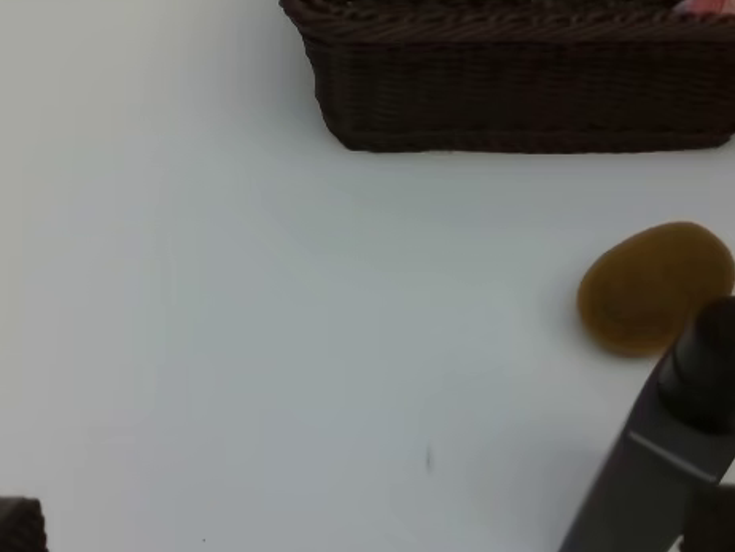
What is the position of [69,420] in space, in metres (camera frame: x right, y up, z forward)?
(-0.146, -0.071, 0.467)

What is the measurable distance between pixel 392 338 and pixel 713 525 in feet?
1.376

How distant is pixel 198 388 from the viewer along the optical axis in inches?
19.09

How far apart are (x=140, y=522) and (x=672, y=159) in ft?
1.319

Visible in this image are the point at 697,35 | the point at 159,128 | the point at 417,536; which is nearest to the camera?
the point at 417,536

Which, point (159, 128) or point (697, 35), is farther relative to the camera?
point (159, 128)

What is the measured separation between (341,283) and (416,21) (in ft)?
0.481

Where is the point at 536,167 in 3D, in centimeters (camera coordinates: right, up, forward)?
(10.7, 6.8, 61.6)

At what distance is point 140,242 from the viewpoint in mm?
549

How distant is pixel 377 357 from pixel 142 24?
1.089 ft

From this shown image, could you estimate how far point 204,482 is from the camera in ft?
1.475

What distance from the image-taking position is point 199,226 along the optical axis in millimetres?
561

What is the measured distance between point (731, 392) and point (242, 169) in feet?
1.165

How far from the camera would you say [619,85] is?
0.566m

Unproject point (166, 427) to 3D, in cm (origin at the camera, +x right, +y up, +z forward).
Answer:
(-9.8, -7.4, 46.8)

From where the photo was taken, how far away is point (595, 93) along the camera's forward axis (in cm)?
57.3

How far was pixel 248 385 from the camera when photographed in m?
0.489

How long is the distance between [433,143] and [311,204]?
91 mm

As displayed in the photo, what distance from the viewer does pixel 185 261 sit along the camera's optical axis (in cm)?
54.2

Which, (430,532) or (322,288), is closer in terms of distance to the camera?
(430,532)

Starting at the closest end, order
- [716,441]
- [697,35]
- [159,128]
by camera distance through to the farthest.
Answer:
[716,441]
[697,35]
[159,128]

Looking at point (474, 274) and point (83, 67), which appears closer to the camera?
point (474, 274)

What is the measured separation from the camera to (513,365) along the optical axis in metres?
0.510
